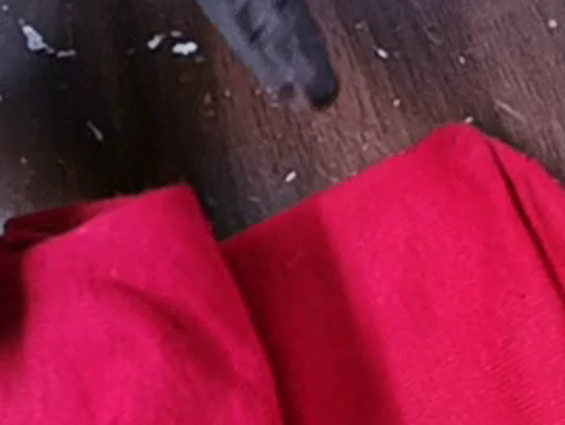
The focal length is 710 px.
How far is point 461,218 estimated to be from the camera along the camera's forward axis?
105mm

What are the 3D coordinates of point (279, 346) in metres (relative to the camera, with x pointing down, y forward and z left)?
(0.020, 0.106, 0.000)

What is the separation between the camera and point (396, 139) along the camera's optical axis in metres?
0.12

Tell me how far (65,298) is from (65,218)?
0.55 inches

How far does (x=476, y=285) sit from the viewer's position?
0.333ft

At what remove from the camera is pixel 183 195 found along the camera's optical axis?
90 millimetres

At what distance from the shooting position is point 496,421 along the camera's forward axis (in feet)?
0.31

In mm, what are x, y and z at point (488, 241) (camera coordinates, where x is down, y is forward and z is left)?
(4, 103, -31)

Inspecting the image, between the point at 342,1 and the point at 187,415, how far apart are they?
0.08 metres

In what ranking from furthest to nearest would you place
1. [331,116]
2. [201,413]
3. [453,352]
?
[331,116]
[453,352]
[201,413]

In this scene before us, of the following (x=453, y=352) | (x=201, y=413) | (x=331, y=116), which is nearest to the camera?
(x=201, y=413)

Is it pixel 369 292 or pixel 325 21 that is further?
pixel 325 21

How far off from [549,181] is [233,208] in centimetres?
5.3

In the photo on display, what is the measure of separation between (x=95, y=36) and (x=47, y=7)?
0.055ft

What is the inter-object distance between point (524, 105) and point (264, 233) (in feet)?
0.16

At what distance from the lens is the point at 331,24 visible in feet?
0.41

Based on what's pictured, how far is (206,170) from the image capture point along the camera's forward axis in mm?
126

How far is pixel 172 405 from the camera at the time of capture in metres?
0.08

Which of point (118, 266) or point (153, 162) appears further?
point (153, 162)

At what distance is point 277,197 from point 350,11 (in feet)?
0.12

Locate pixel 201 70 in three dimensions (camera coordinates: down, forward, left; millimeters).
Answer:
(-27, 131, 15)

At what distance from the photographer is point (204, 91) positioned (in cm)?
13.0
